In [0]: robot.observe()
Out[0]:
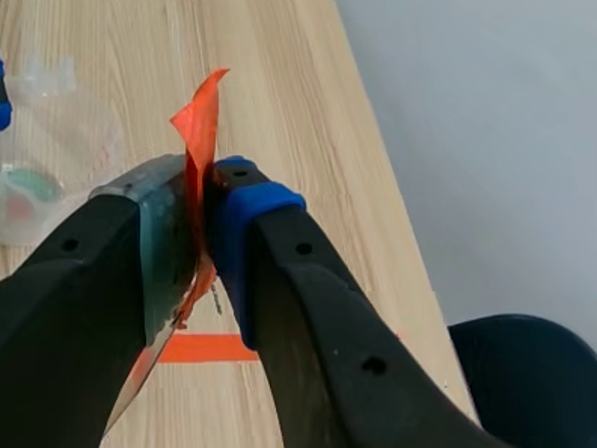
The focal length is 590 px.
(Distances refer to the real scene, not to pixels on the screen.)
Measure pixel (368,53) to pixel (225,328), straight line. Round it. Looks like 65 cm.
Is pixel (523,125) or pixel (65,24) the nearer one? Pixel (65,24), by the look of it.
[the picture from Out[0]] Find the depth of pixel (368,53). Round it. 97 cm or so.
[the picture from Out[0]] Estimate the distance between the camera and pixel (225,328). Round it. 46 cm or so.
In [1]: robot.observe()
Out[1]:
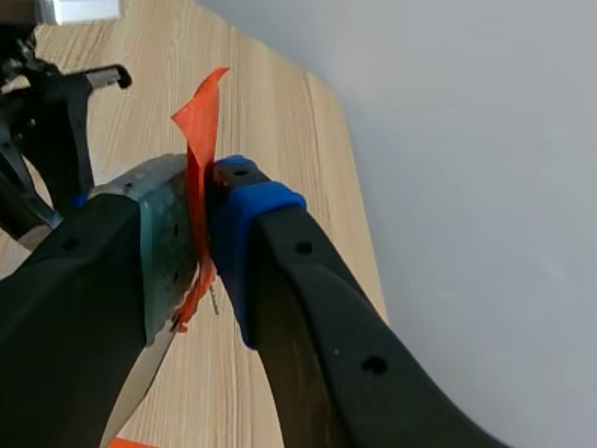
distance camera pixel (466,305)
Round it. It's 105 cm away.
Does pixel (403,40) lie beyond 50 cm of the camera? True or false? true
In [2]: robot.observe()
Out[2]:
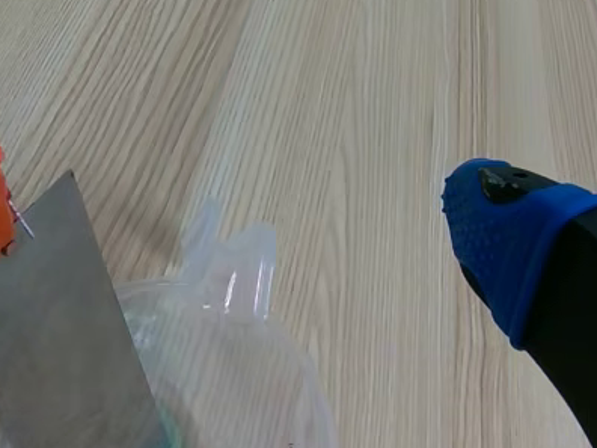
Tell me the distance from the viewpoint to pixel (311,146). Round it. It's about 34 cm away.
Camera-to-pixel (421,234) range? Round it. Looks like 35 cm.
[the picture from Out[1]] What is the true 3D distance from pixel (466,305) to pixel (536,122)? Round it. Best guess: 34 cm.
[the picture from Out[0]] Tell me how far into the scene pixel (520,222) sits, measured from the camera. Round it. It's about 111 cm away.
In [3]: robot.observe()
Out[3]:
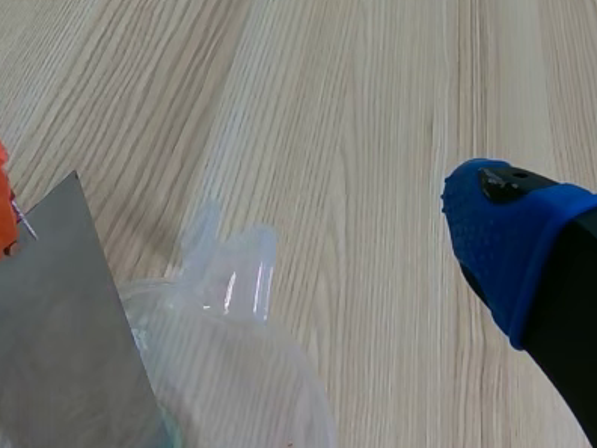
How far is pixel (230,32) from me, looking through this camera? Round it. Estimated at 35 cm.
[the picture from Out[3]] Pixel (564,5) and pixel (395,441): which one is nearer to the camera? Pixel (395,441) is closest.
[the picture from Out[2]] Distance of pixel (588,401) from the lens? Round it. 9 cm from the camera.
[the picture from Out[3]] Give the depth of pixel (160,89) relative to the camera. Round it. Close to 31 cm.
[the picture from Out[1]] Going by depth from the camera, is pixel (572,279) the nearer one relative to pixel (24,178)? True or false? false
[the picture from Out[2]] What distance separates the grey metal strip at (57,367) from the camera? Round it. The depth is 14 cm.
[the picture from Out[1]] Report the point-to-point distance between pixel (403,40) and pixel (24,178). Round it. It comes to 76 cm.
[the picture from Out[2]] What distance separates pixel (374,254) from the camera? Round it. It's about 33 cm away.
